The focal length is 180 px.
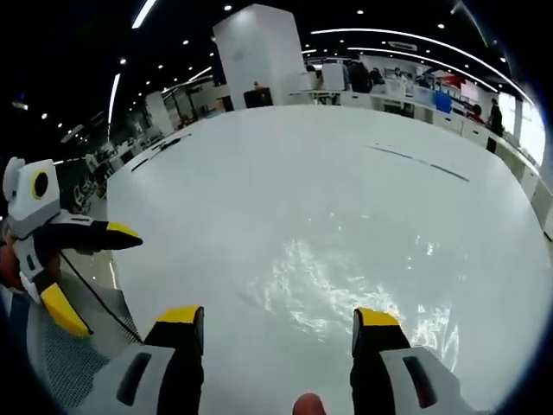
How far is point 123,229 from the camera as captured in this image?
0.148m

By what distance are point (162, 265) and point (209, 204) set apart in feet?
0.463

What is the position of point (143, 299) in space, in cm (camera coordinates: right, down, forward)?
(-18.8, 11.0, 18.5)

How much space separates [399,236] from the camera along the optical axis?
0.636 feet

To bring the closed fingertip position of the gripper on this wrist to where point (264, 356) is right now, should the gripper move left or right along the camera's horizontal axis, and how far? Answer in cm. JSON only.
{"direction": "left", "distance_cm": 2.3}

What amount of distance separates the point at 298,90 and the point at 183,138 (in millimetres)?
1853

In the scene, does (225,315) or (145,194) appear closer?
(225,315)

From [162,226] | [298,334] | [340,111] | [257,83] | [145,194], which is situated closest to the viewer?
[298,334]

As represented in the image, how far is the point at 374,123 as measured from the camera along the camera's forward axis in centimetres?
55.4

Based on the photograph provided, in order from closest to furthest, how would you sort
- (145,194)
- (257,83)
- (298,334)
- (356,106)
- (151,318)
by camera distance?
(298,334) < (151,318) < (145,194) < (356,106) < (257,83)

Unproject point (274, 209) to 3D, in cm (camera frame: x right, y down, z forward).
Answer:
(-0.5, -1.7, 27.3)

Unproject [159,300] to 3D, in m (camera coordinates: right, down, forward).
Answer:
(-0.153, 0.103, 0.184)

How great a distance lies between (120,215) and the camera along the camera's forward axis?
384 millimetres

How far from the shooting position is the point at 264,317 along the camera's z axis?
0.159 meters

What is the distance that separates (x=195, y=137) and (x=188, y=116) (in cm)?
410.8

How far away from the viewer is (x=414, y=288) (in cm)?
14.2

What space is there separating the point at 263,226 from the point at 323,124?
1.687 feet

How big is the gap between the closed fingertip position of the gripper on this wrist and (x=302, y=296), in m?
0.047

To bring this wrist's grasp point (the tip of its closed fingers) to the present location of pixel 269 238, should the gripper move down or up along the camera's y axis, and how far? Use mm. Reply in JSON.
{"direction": "up", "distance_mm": 33}

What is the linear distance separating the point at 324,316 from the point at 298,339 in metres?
0.032

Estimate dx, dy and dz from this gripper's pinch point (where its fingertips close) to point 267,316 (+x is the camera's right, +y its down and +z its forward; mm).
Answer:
(-21, 37, 32)

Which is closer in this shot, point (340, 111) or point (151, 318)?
point (151, 318)

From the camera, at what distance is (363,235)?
0.208 m

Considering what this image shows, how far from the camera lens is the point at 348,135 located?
466mm

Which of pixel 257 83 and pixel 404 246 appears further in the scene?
pixel 257 83

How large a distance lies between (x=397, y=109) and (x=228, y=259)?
403.4 cm

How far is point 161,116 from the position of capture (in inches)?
124.91
